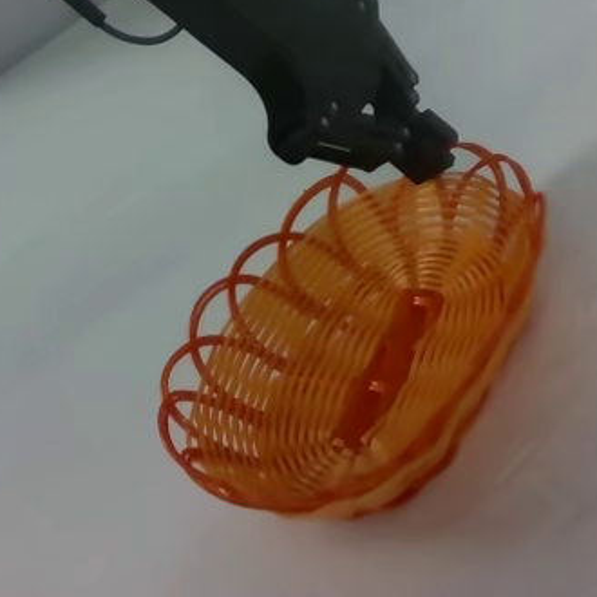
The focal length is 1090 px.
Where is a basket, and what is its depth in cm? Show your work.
Position in the image: (371, 353)
Endpoints: (253, 510), (437, 177)
Size in the image = √((437 − 253)² + (510 − 177)²) = 380 px
Physical size ≈ 15.2 cm
Depth = focal length × physical size ÷ size in the image = 1090 × 15.2 ÷ 380 = 43.6 cm
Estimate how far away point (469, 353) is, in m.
0.383
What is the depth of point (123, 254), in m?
0.592
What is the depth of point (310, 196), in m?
0.519
